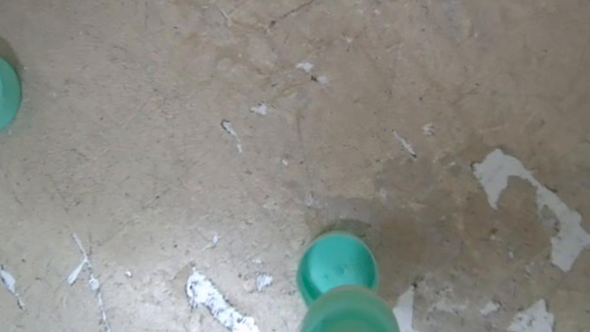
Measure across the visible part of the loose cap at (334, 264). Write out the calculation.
Real span ≈ 2.6 cm
Endpoints: (297, 273), (373, 256)
Apparent span = √((373 − 297)² + (273 − 256)²) = 78 px
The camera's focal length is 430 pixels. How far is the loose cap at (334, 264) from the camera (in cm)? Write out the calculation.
Depth = focal length × real span ÷ apparent span = 430 × 2.6 ÷ 78 = 14.3 cm
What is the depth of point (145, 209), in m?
0.145
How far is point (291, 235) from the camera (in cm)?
14.5
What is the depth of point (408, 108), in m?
0.144
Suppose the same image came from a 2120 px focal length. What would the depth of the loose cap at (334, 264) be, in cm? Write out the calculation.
Depth = focal length × real span ÷ apparent span = 2120 × 2.6 ÷ 78 = 70.7 cm
